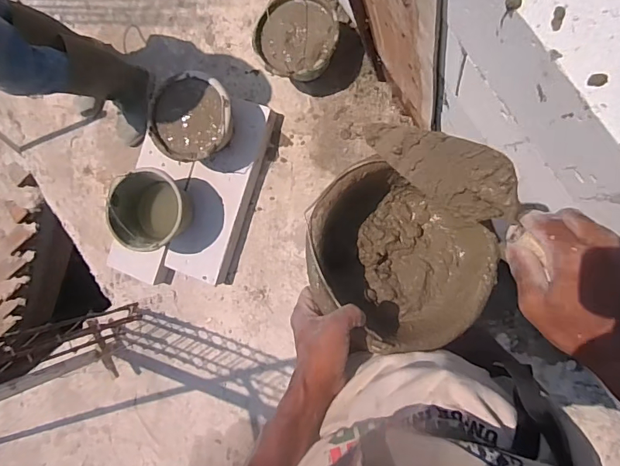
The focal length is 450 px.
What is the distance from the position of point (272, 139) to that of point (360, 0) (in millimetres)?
606

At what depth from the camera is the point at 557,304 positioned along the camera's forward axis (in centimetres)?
33.3

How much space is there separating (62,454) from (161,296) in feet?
2.407

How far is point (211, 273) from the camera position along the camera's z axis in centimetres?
146.0

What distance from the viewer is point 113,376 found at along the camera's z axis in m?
1.567

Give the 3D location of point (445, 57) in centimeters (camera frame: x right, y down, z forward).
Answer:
(19.7, -25.6, 66.0)

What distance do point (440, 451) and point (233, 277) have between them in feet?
3.911

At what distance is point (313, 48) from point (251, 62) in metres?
0.267

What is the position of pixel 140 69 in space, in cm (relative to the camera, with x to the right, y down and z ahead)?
(-54.8, -52.9, 146.5)

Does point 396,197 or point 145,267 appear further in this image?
point 145,267

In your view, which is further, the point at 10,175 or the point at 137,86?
the point at 10,175

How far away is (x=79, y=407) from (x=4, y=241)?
126.0 centimetres

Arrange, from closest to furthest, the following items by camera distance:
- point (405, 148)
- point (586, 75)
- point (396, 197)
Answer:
point (586, 75)
point (405, 148)
point (396, 197)

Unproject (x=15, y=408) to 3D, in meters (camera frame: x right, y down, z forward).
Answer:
(-1.109, 0.662, 1.706)

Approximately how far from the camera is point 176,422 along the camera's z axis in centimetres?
155.8

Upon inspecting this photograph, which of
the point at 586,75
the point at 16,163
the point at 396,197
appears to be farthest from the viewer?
the point at 16,163

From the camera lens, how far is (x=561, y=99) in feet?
1.314

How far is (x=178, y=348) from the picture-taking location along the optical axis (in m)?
1.550

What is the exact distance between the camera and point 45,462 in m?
1.696

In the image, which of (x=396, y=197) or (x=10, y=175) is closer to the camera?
(x=396, y=197)

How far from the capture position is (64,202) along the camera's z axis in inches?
64.78

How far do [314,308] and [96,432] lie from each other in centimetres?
144.5

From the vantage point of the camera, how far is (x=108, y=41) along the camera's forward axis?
155.6 cm
